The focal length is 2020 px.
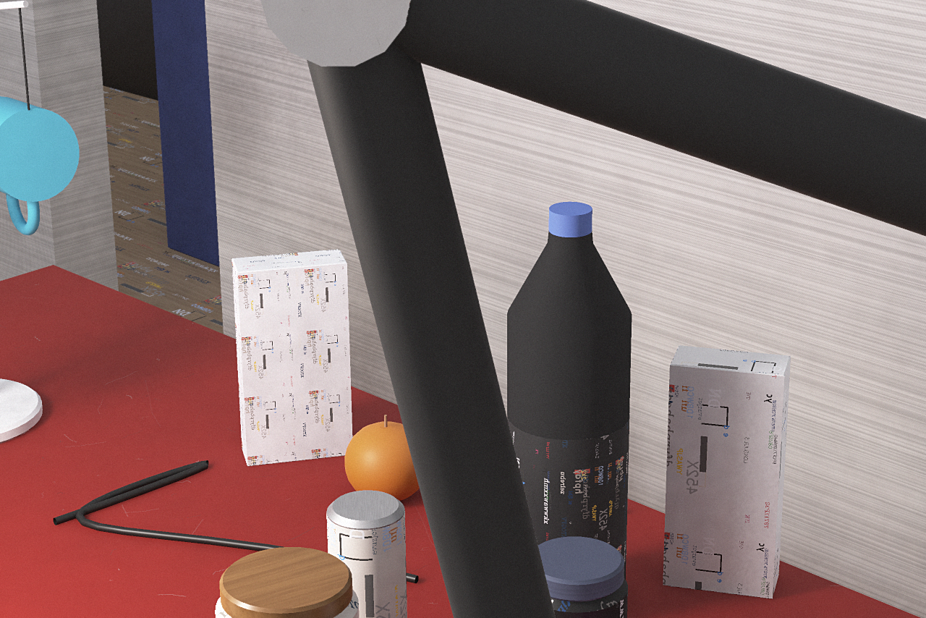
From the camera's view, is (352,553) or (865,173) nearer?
(865,173)

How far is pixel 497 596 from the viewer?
99.6cm

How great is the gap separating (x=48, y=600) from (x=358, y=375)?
77.9 cm

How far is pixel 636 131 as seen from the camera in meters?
0.917

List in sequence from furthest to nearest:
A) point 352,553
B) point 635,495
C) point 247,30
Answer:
point 247,30, point 635,495, point 352,553

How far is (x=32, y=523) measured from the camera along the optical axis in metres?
1.638

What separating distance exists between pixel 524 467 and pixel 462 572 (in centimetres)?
44.5

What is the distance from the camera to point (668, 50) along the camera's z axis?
0.903 meters

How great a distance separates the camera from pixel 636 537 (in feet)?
5.273

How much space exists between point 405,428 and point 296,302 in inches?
28.29

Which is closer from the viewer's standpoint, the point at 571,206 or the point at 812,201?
the point at 571,206

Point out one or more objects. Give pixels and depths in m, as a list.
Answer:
- box (725, 470): 1.486 m

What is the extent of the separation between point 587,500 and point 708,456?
10.9 cm

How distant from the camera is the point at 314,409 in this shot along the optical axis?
5.666 feet

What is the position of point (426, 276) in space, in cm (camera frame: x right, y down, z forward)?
(-1.7, -1.5, 93.7)

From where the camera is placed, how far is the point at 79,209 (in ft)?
10.929

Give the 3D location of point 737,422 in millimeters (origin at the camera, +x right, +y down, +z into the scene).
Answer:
(200, 82, 1469)

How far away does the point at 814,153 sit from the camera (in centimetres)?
90.9
